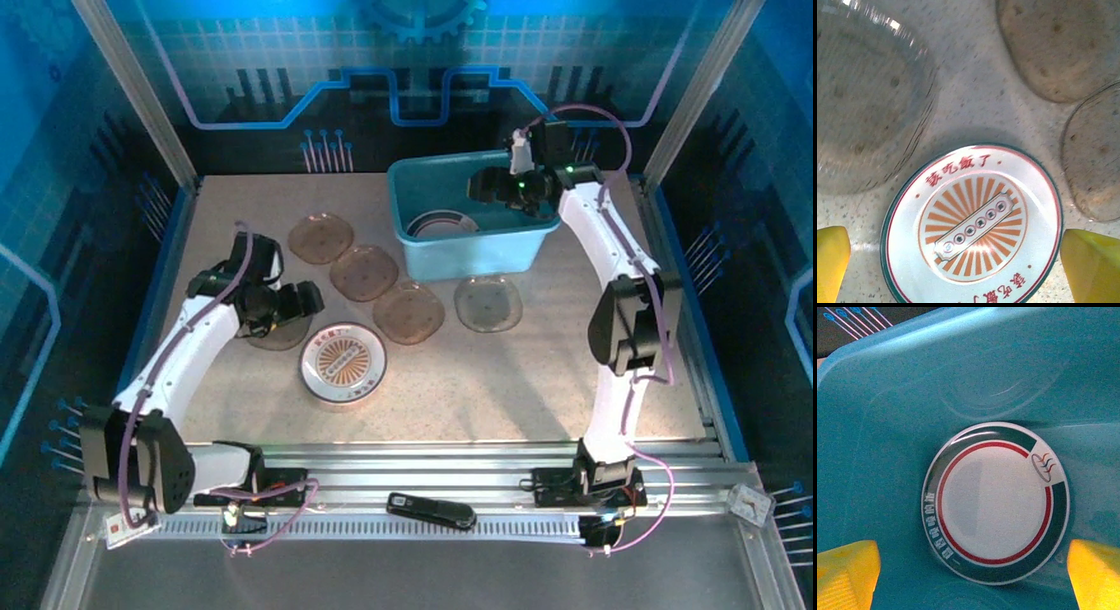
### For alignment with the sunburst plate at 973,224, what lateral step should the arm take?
Right 1.9 cm

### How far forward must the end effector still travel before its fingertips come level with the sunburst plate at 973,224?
11.5 cm

